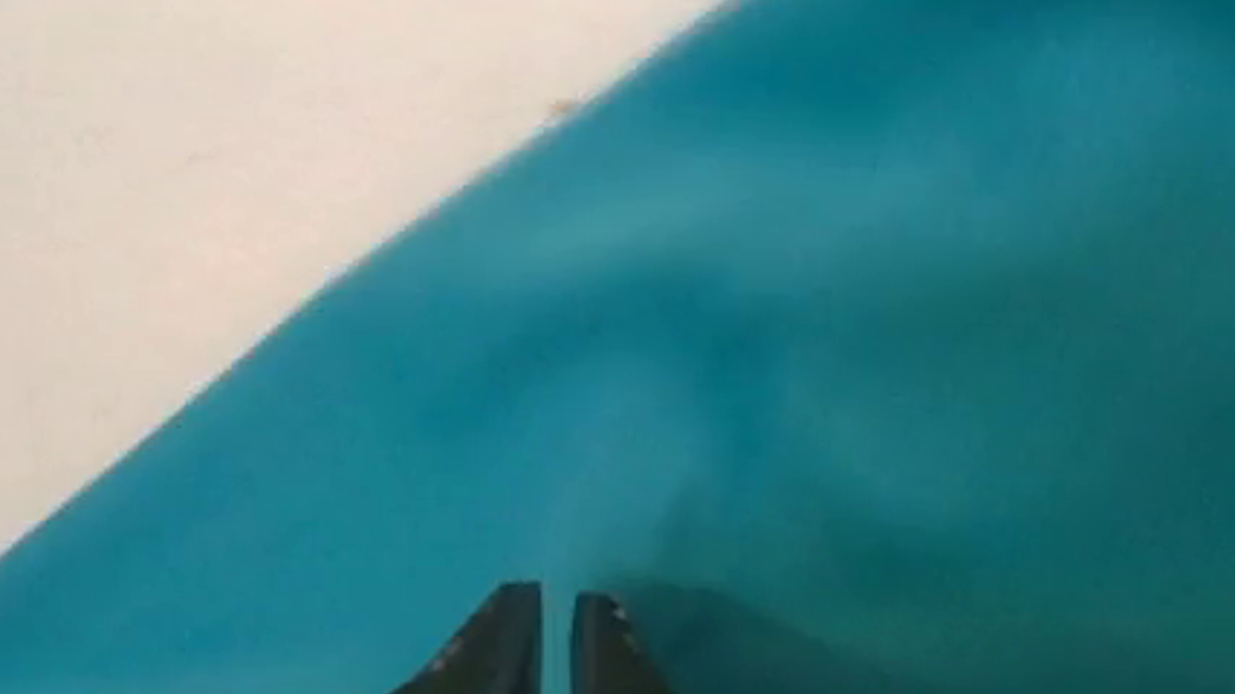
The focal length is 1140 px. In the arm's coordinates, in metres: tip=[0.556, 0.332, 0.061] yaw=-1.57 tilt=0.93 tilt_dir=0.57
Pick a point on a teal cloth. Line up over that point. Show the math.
Teal cloth: at (1065, 218)
Going straight down, the gripper lands at: (623, 594)
Offset right in the image: about 0.056 m
Offset up in the image: about 0.051 m
Image right, in the arm's axes = (cos(yaw), sin(yaw)) = (cos(-1.57), sin(-1.57)) = (0.001, -1.000)
Image up, in the arm's axes = (-sin(yaw), cos(yaw)) = (1.000, 0.001)
Move = offset right * image right + offset up * image up = 0.056 * (0.001, -1.000) + 0.051 * (1.000, 0.001) = (0.051, -0.056) m
New position = tip + move = (0.556, 0.332) + (0.051, -0.056) = (0.607, 0.276) m
Length of the move = sqrt(0.051^2 + (-0.056)^2) = 0.076 m
Lined up before the move (within 0.02 m)? 0.076 >= 0.02, so no
